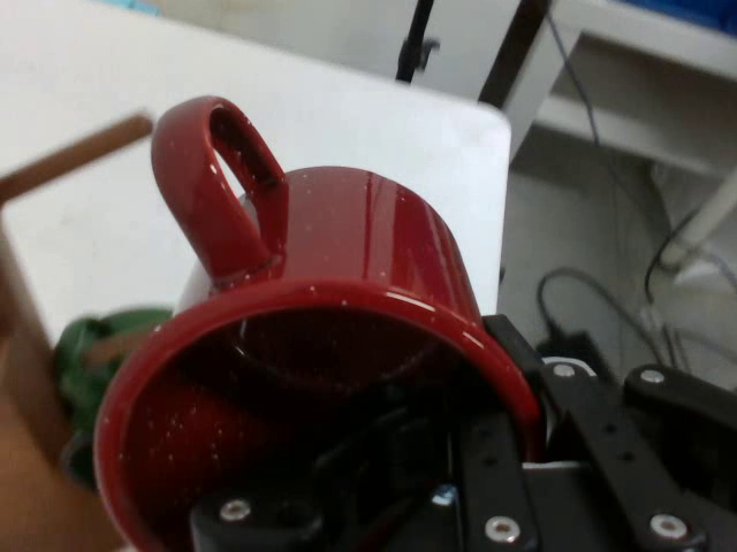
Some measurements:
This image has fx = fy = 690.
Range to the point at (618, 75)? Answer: 1.31 metres
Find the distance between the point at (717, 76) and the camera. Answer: 1.35 metres
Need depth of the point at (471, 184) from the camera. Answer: 0.65 metres
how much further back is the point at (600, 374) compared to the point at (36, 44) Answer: 0.56 metres
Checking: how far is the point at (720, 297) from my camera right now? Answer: 1.37 metres
